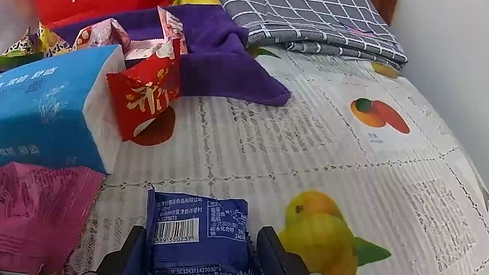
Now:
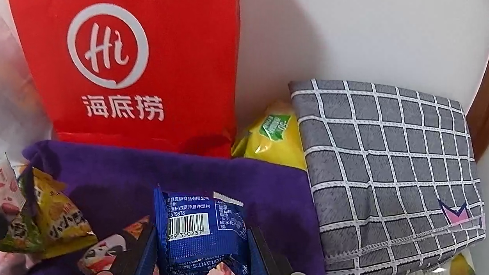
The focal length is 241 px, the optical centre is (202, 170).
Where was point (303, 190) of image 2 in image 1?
[217, 8]
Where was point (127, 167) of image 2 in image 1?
hidden
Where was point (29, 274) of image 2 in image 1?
hidden
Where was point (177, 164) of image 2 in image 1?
[133, 15]
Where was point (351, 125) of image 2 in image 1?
out of view
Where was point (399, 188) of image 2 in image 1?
[295, 10]
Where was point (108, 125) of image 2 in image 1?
[85, 4]
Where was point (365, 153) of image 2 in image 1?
out of view
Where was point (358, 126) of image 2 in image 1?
out of view
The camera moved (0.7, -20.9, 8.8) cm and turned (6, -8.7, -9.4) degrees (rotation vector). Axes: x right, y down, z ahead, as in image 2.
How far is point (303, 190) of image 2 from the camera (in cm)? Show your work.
Match in image 1: (217, 8)
Lens distortion: too large to triangulate
Estimated depth ~ 21.3 cm
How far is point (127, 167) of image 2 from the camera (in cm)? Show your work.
Match in image 1: hidden, so can't triangulate
Estimated depth ~ 26.4 cm
